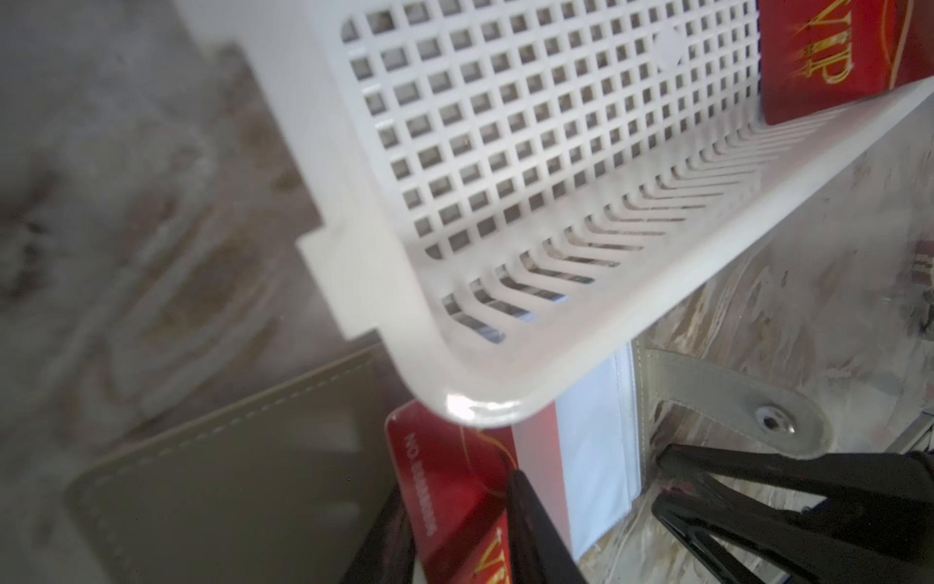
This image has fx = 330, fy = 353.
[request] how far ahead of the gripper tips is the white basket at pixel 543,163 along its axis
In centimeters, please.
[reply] 4.6 cm
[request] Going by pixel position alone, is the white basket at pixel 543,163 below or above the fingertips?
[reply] above
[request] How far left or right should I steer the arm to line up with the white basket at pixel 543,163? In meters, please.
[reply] right 0.025 m
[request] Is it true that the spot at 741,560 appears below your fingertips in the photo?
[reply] yes
